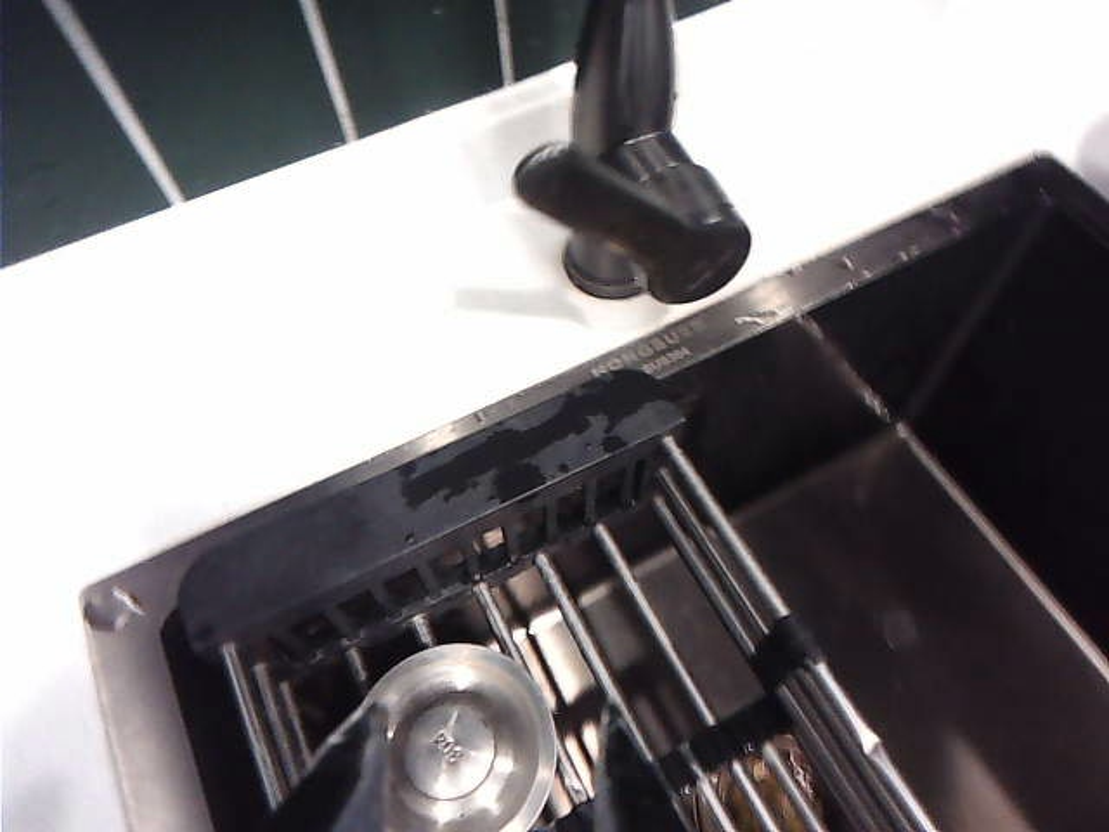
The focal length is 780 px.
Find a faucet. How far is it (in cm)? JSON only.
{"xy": [633, 193], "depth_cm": 24.5}
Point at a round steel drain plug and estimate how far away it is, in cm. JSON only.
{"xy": [454, 747], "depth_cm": 31.8}
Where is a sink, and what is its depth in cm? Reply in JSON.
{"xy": [659, 356], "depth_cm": 35.5}
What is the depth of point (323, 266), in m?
0.378
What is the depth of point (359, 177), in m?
0.356
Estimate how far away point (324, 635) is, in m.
0.340
